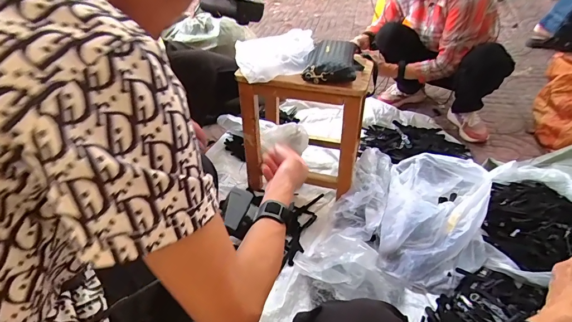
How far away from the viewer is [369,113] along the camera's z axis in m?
1.284

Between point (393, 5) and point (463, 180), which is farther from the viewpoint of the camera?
point (393, 5)

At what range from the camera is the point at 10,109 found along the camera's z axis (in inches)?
7.82

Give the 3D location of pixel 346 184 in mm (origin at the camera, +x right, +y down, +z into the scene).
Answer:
(163, 62, 930)

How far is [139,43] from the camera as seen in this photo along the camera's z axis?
0.240m

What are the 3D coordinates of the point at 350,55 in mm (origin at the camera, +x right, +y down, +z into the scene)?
(151, -247, 811)

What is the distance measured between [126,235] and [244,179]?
0.843 metres

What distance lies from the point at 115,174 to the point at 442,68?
1.091m

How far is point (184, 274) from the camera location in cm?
29.1

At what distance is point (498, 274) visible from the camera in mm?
791

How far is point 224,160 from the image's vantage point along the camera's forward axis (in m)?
1.150

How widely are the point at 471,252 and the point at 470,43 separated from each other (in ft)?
2.032

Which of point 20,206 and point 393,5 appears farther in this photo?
point 393,5

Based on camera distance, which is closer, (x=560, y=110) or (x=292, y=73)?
(x=292, y=73)

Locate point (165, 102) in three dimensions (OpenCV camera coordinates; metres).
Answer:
(-0.088, -0.043, 0.253)

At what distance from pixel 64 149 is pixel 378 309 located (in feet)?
1.007

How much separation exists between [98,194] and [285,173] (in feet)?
1.043

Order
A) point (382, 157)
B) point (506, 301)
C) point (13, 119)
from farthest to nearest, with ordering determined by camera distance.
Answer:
point (382, 157)
point (506, 301)
point (13, 119)

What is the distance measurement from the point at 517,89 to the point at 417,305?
1.094 m

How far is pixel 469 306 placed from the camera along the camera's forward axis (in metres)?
0.689

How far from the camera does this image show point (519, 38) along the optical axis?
5.398ft

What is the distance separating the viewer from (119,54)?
0.230 m

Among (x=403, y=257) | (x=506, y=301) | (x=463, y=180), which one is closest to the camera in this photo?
(x=506, y=301)
